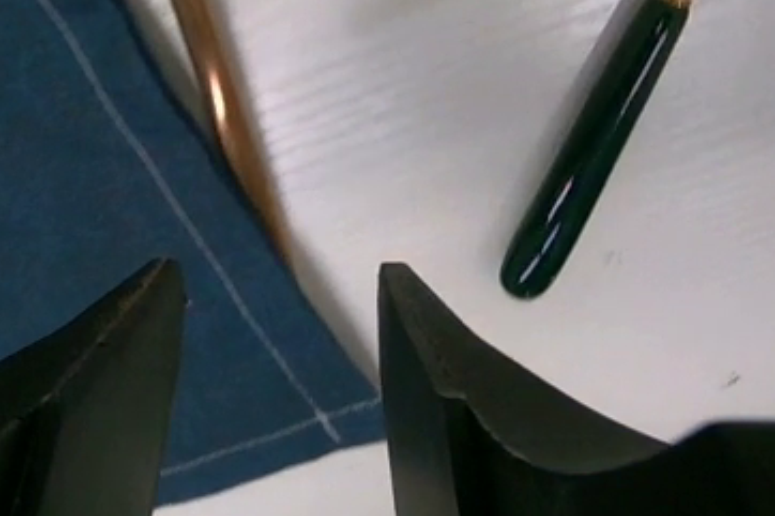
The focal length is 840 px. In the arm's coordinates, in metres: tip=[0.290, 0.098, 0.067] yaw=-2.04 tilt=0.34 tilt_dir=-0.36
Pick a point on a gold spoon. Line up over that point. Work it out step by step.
Gold spoon: at (232, 105)
Spot straight below the gripper: (297, 130)
Gap right in the picture ~ -0.015 m
Gap up in the picture ~ 0.008 m
Picture right, in the arm's axes = (cos(yaw), sin(yaw)) = (cos(-2.04), sin(-2.04)) = (-0.452, -0.892)
Picture up, in the arm's axes = (-sin(yaw), cos(yaw)) = (0.892, -0.452)
Move = gap right * picture right + gap up * picture up = -0.015 * (-0.452, -0.892) + 0.008 * (0.892, -0.452) = (0.014, 0.010) m
Goal = tip + move = (0.290, 0.098) + (0.014, 0.010) = (0.304, 0.108) m
Distance to move = sqrt(0.014**2 + 0.010**2) = 0.017 m
Already lined up (within 0.02 m)? 0.017 < 0.02, so yes
